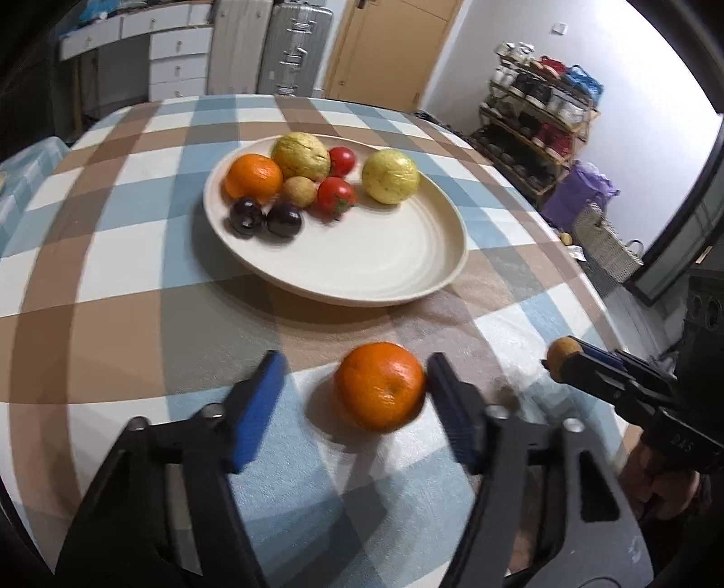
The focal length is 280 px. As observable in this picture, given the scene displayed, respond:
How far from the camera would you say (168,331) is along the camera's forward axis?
139 millimetres

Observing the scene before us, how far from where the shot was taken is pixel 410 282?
21.0 cm

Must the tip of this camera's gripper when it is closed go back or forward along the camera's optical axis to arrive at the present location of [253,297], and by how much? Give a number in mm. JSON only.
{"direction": "forward", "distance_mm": 41}

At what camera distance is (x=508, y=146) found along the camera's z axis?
64.91 inches

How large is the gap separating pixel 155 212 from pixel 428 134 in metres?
0.531

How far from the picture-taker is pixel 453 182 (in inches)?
14.94

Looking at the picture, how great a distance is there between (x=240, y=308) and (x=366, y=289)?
3.46 inches

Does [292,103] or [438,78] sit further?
[438,78]

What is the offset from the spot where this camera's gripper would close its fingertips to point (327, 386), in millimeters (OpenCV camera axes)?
(-15, 23, 19)

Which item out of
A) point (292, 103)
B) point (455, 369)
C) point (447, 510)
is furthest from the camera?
point (292, 103)

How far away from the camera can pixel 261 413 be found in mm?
85

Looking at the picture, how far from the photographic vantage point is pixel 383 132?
44.1 centimetres

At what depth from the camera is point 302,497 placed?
10.6 cm

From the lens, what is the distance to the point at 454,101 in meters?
2.452

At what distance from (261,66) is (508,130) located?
1812 millimetres

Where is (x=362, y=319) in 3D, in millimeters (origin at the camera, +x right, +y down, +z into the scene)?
(5, 24, 185)

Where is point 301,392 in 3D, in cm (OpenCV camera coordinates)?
(-3.0, 6.0, 14.3)

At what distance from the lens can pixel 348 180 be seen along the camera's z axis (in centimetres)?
28.1

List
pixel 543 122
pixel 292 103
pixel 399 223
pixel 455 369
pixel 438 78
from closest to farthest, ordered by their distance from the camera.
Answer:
1. pixel 455 369
2. pixel 399 223
3. pixel 292 103
4. pixel 543 122
5. pixel 438 78

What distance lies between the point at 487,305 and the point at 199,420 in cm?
23.3

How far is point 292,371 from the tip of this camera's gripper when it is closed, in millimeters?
42

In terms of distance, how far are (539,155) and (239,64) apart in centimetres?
219.7

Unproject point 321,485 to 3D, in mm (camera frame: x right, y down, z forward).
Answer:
(-17, 102, 113)

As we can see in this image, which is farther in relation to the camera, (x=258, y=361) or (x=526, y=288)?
(x=526, y=288)

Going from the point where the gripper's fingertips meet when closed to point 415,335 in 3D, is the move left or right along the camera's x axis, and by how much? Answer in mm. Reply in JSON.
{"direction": "right", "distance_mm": 42}

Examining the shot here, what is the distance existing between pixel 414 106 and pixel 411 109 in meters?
0.064

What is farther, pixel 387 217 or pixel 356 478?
pixel 387 217
